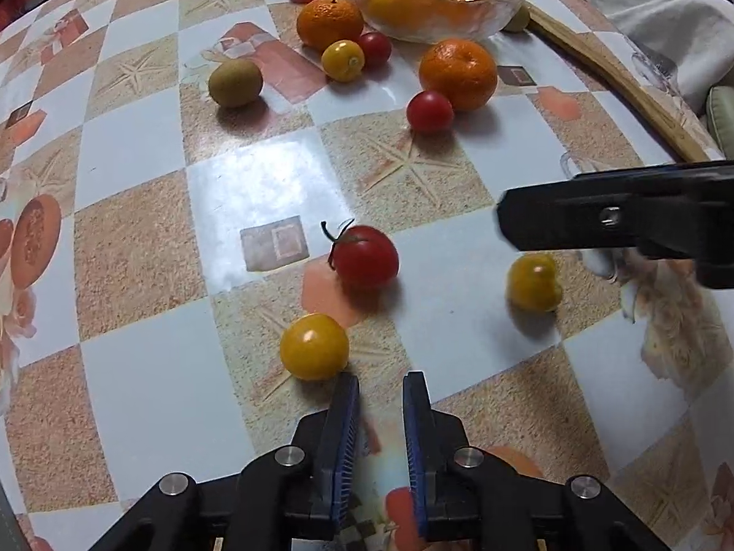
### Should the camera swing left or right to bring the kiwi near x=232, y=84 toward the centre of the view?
left

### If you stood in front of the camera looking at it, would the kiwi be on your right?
yes

